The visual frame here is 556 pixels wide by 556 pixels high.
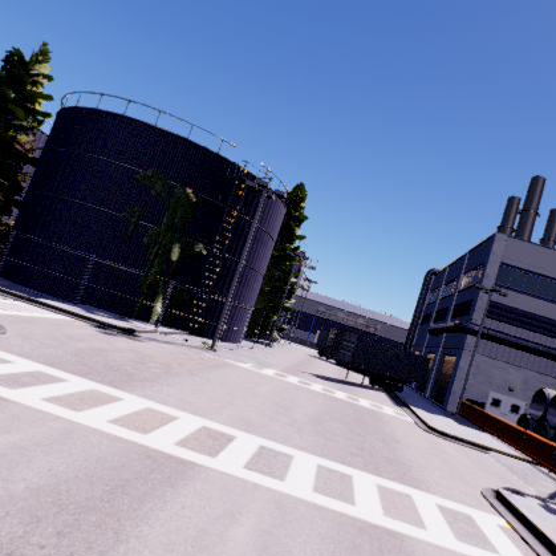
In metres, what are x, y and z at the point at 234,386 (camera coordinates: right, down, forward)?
(-1.57, 4.15, 16.17)

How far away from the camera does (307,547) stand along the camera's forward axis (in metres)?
5.69

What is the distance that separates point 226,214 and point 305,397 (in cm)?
1605

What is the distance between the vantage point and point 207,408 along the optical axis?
1184 cm

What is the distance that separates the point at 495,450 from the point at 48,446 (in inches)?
727

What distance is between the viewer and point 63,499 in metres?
5.40

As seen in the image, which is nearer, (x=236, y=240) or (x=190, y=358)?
(x=190, y=358)

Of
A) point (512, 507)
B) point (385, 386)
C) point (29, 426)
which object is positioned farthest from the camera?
point (385, 386)

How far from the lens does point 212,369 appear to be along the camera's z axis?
1880 centimetres

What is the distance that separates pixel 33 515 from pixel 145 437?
338cm

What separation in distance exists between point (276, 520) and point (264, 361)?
850 inches

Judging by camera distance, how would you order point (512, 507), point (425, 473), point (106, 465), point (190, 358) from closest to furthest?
point (106, 465), point (512, 507), point (425, 473), point (190, 358)

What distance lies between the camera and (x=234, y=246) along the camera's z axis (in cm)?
3138

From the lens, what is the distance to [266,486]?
24.4 ft

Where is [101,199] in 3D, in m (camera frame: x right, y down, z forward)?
(-10.84, -4.80, 28.45)

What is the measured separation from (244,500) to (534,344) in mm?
31124

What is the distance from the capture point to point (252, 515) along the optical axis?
20.4 feet

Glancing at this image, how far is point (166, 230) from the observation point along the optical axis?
93.8ft

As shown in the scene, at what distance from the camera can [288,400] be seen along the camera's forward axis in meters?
16.7

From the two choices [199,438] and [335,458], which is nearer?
[199,438]

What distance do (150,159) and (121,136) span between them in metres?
2.36

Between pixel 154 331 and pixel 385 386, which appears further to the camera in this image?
pixel 385 386

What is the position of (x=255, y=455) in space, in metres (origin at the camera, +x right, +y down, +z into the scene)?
(-0.44, 3.78, 8.94)
